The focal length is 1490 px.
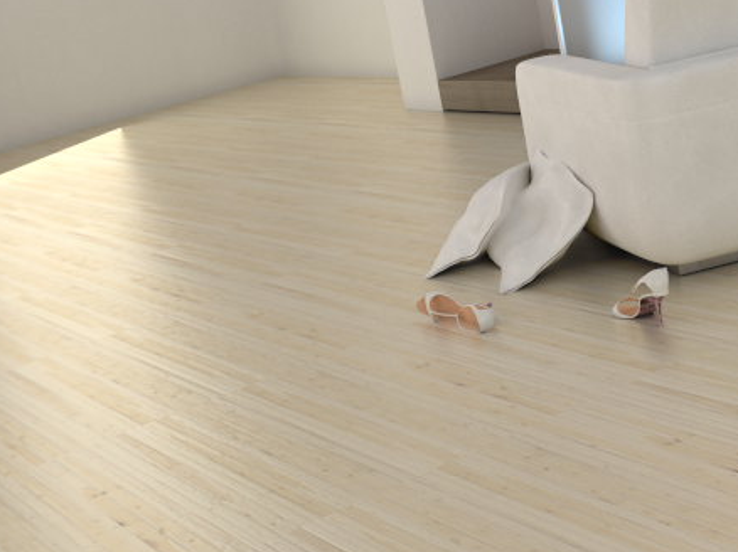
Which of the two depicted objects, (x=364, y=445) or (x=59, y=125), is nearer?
(x=364, y=445)

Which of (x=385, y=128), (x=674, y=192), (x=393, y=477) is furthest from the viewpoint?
(x=385, y=128)

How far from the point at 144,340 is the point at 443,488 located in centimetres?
172

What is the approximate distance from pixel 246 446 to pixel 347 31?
6.35m

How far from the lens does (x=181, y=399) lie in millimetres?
3911

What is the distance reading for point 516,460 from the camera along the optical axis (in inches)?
122

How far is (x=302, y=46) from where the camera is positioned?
1007cm

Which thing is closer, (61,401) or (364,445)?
(364,445)

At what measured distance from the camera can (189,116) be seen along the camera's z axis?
9301 mm

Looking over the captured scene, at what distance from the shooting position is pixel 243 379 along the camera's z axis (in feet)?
13.0

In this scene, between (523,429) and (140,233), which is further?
(140,233)

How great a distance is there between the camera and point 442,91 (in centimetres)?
753

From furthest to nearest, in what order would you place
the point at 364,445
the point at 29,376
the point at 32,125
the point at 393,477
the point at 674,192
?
the point at 32,125
the point at 29,376
the point at 674,192
the point at 364,445
the point at 393,477

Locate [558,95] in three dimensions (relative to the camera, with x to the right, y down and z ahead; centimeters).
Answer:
(55, -53, 433)

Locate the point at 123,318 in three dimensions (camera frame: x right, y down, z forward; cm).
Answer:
(-79, 14, 482)

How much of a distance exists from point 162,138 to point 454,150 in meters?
2.62

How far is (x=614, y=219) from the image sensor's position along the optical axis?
4.15m

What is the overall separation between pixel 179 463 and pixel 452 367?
2.40ft

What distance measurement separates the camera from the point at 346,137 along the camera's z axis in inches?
292

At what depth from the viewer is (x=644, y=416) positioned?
10.5 feet

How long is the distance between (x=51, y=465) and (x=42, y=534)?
1.39 ft

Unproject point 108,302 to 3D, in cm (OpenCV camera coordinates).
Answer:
(-89, 9, 508)

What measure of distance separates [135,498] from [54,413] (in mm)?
788
